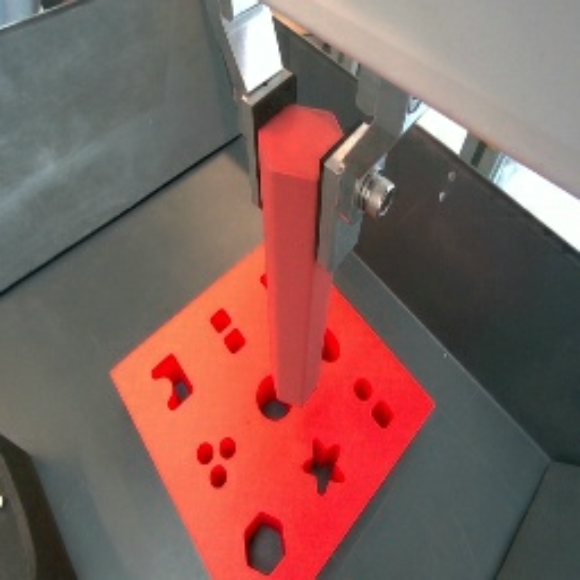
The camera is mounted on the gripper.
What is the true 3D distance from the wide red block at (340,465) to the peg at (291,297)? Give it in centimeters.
About 20.1 cm.
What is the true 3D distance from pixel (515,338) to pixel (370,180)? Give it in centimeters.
About 32.2 cm.
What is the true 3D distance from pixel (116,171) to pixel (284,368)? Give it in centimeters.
About 40.8 cm.
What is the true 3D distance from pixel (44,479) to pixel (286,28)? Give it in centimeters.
About 45.0 cm.
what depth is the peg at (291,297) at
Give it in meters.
Roughly 0.161 m.
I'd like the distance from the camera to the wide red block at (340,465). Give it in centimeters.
It's about 31.7 cm away.
